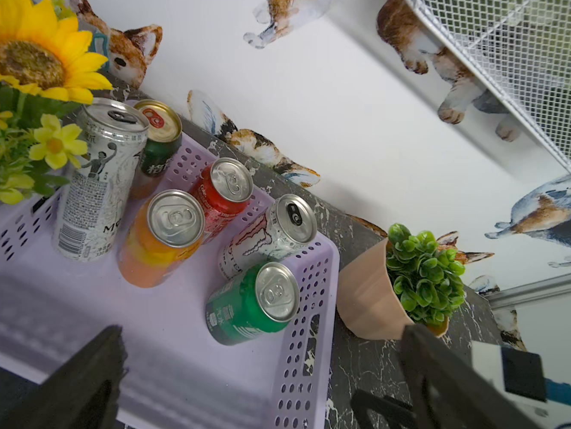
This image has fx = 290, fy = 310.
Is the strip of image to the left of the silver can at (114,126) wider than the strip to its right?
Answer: No.
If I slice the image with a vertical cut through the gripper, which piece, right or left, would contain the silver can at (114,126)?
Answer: Left.
